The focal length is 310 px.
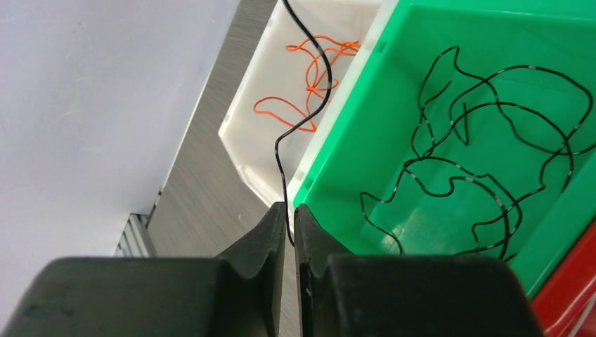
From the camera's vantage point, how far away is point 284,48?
260 millimetres

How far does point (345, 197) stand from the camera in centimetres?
20.7

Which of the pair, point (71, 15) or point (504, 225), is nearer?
point (504, 225)

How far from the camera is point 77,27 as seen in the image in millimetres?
436

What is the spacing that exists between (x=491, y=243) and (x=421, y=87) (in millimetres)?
106

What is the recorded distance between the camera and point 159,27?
19.48 inches

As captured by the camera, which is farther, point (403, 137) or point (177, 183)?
point (177, 183)

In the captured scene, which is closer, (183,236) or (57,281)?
(57,281)

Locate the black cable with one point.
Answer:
(329,81)

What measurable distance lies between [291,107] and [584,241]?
9.34 inches

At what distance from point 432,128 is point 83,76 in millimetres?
506

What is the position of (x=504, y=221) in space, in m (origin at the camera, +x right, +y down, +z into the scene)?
(0.123, 0.029, 0.176)

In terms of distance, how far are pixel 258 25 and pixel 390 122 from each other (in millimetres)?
298

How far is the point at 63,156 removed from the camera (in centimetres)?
49.6

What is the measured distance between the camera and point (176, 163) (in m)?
0.509

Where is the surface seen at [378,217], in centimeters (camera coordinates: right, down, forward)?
(6.4, 3.4, 23.3)

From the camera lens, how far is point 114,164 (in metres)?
0.550

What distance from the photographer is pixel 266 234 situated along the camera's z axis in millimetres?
99
